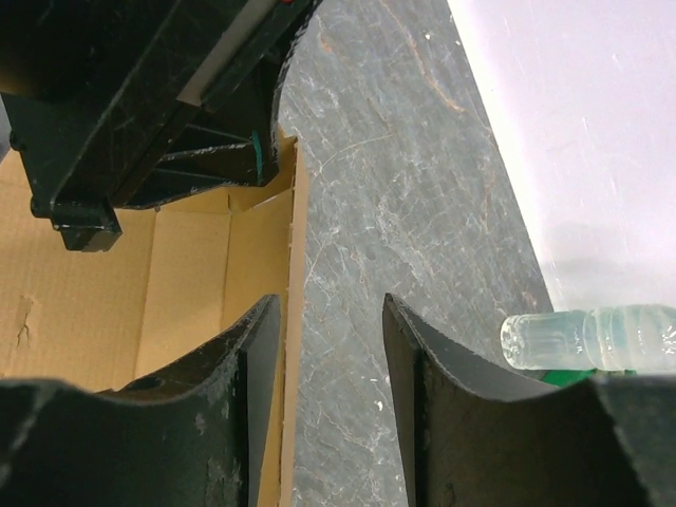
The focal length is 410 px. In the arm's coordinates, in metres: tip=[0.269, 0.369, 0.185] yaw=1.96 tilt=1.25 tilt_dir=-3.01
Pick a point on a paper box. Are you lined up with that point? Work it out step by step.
Paper box: at (190, 275)
Going straight down, the gripper lands at: (182, 338)
Error right in the image ≈ 0.002 m
Error up in the image ≈ 0.044 m
Image right, in the arm's axes = (cos(yaw), sin(yaw)) = (cos(1.96), sin(1.96)) = (-0.379, 0.925)
Image up, in the arm's axes = (-sin(yaw), cos(yaw)) = (-0.925, -0.379)
Move = error right × image right + error up × image up = 0.002 × (-0.379, 0.925) + 0.044 × (-0.925, -0.379) = (-0.041, -0.015) m
Goal = tip + move = (0.269, 0.369) + (-0.041, -0.015) = (0.228, 0.354) m
Distance to move = √((-0.041)² + (-0.015)²) = 0.044 m
Lined up (within 0.02 m)? 0.044 ≥ 0.02, so no
